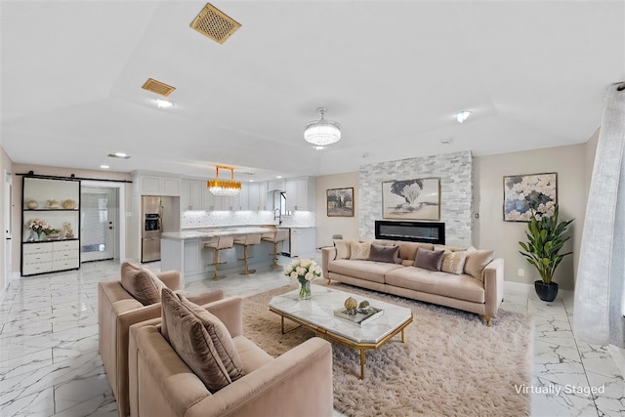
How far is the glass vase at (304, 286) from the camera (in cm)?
339.1
